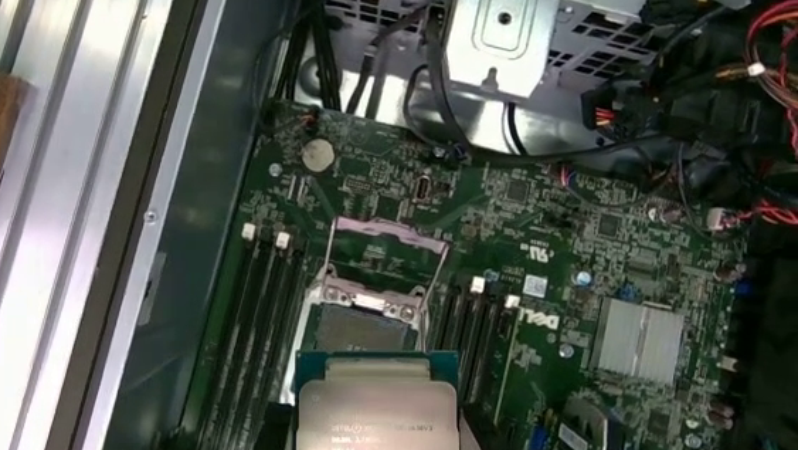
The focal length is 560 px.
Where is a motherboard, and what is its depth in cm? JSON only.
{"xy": [581, 301], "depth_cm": 33.3}
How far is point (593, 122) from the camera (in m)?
0.311
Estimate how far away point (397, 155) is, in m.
0.345
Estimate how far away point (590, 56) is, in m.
0.326
